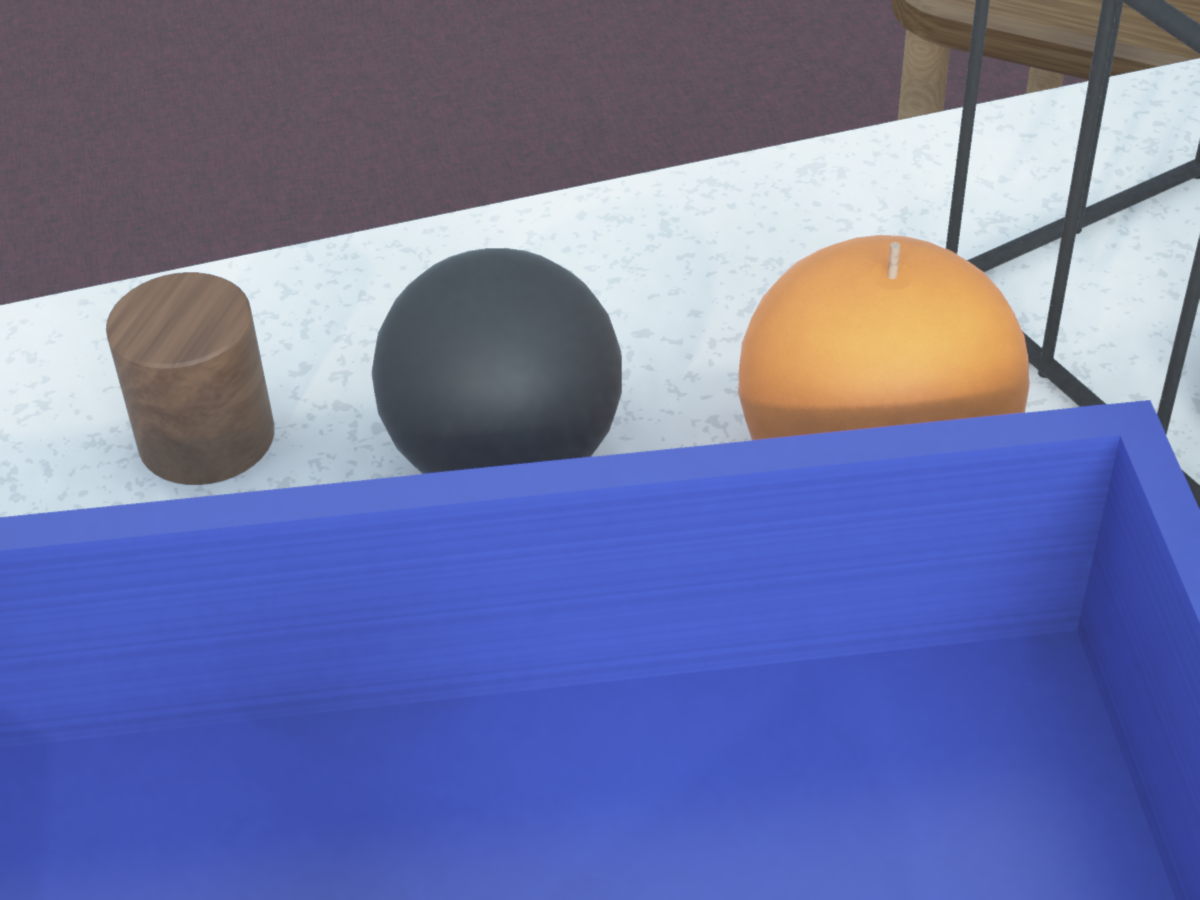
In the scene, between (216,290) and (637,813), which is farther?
(216,290)

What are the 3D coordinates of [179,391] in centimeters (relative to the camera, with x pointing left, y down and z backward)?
(11.5, -1.6, -54.5)

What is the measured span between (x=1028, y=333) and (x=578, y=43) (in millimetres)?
1436

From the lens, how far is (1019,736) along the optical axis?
49.9 cm

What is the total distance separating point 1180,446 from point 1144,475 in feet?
0.387

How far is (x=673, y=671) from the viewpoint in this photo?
0.514 m

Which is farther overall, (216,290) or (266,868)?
(216,290)

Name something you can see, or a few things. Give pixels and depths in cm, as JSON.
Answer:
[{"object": "ball", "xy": [496, 364], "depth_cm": 51.6}]

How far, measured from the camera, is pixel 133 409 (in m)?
0.558

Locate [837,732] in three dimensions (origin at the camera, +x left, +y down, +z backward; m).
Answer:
(-0.059, 0.071, -0.501)

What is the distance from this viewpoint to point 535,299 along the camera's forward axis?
0.524 metres

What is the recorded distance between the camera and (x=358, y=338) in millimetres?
615

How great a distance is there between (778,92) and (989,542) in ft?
4.837

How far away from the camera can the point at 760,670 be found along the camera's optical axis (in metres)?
0.516

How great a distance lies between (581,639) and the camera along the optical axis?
1.644ft

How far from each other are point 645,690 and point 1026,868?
104 millimetres

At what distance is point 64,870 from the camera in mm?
479

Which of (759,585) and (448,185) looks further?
(448,185)
